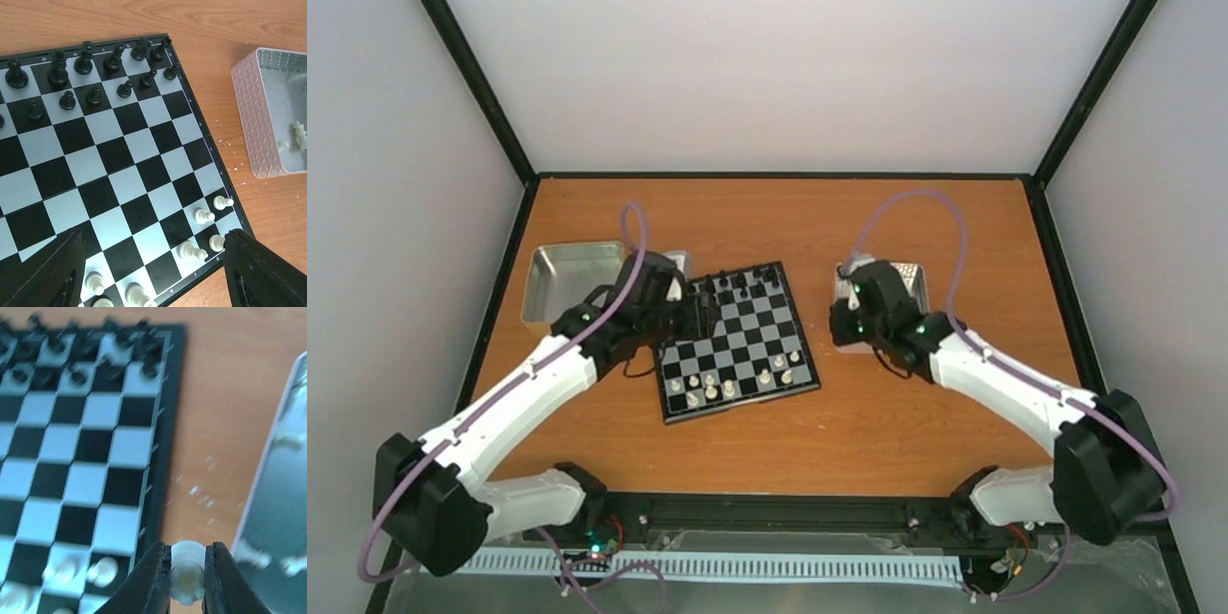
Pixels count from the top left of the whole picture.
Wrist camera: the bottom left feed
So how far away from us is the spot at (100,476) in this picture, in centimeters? Roughly 24.1 centimeters.
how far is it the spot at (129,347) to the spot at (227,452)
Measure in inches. 5.2 inches
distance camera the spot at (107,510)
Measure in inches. Close to 9.1 inches.
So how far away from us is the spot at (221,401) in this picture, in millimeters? Looks like 253 millimeters.
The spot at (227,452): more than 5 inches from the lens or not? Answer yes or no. yes
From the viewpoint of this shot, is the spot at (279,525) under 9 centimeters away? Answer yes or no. no
